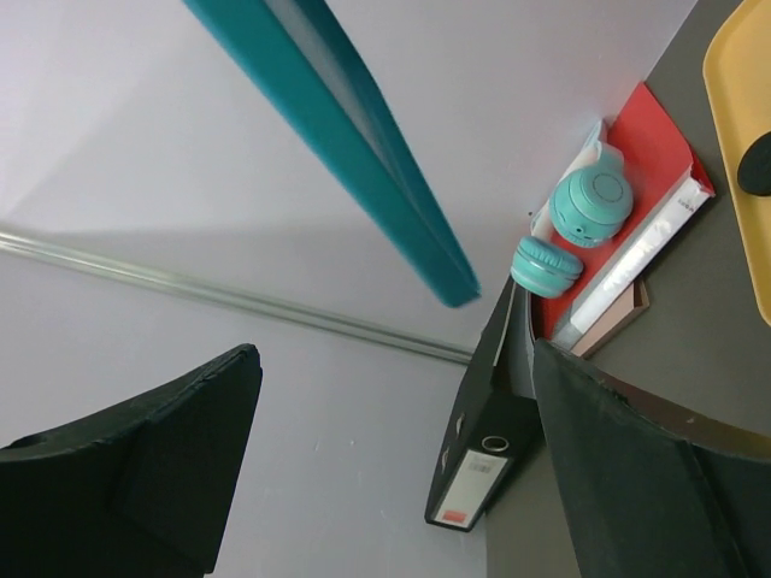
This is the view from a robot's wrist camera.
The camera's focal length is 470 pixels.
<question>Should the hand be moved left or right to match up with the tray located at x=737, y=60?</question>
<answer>right</answer>
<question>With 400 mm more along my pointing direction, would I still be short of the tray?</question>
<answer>nope</answer>
